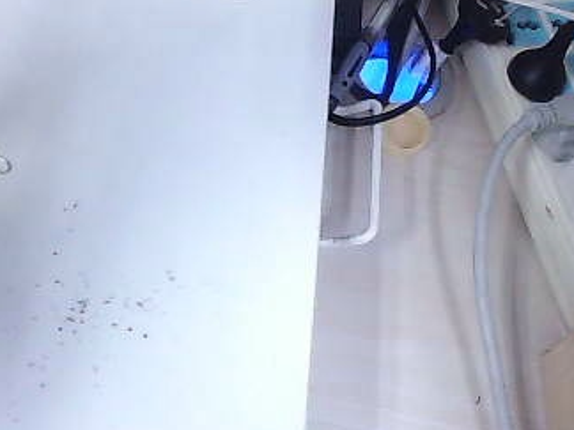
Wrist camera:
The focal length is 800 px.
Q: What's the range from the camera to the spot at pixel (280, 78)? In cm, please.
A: Maybe 41.5 centimeters.
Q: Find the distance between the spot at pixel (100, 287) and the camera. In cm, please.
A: Estimated at 34.6 centimeters.
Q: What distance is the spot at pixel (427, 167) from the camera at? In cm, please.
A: The depth is 47.9 centimeters.
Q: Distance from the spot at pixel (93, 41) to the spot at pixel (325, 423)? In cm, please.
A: That's roughly 22.0 centimeters.
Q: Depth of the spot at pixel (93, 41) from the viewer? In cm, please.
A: It's 40.4 centimeters away.
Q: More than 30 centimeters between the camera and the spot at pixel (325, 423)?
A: yes
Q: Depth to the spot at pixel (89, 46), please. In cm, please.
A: I'd estimate 40.2 centimeters.
